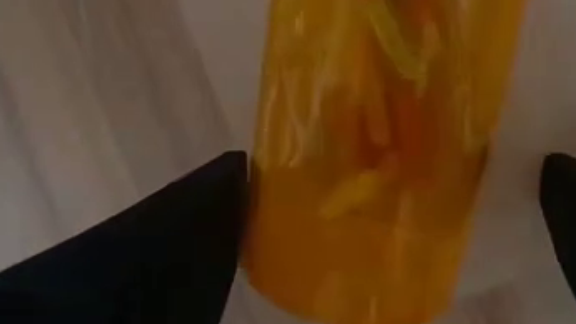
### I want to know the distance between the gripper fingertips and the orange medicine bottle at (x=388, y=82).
The separation between the fingertips and the orange medicine bottle at (x=388, y=82) measures 32 mm.

